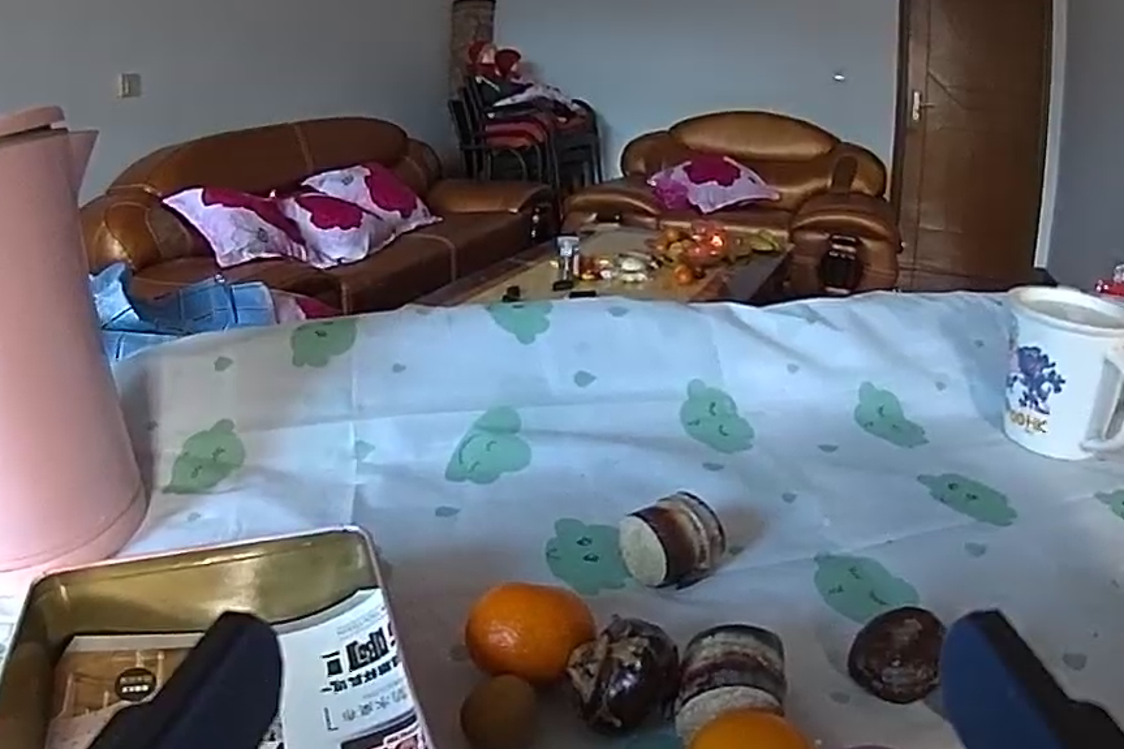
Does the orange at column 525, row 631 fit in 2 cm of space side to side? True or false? false
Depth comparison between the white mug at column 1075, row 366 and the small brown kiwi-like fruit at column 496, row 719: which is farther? The white mug is farther.
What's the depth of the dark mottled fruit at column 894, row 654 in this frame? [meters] The dark mottled fruit at column 894, row 654 sits about 0.274 m away.
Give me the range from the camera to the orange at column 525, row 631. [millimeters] Depth: 270 mm.
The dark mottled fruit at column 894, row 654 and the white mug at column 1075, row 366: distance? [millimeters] The distance is about 275 mm.
